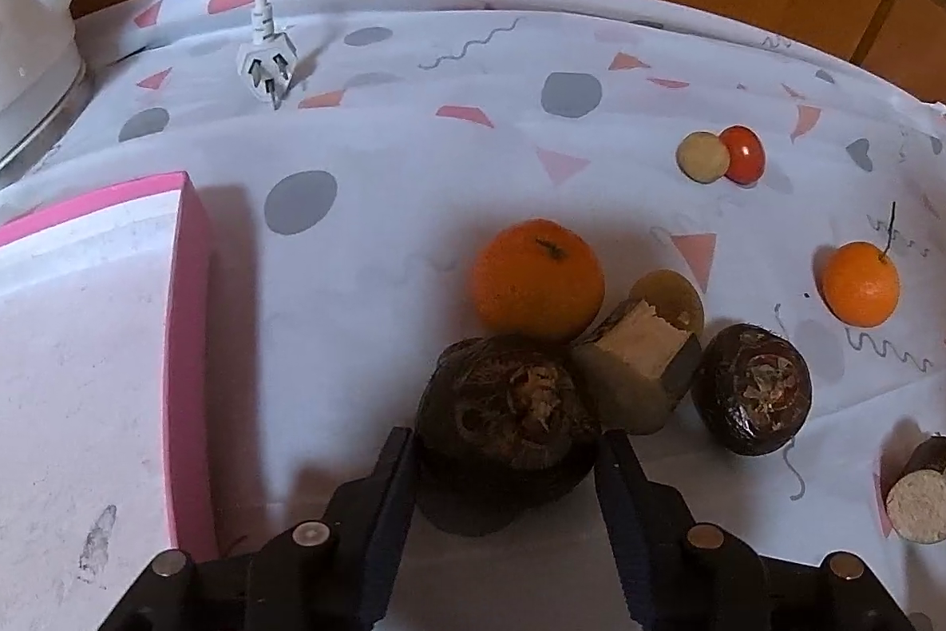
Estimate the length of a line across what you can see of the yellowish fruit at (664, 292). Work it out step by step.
Real size ≈ 2.5 cm
Endpoints: (639, 278), (704, 315)
Apparent size = √((704 − 639)² + (315 − 278)²) = 75 px
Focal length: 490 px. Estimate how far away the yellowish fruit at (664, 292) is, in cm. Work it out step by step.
Distance from the camera = focal length × real size / apparent size = 490 × 2.5 / 75 = 16.3 cm
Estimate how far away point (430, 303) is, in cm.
15.7
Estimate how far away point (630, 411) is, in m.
0.128
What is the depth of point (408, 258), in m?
0.166
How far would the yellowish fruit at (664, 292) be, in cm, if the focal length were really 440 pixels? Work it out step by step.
Distance from the camera = focal length × real size / apparent size = 440 × 2.5 / 75 = 14.7 cm
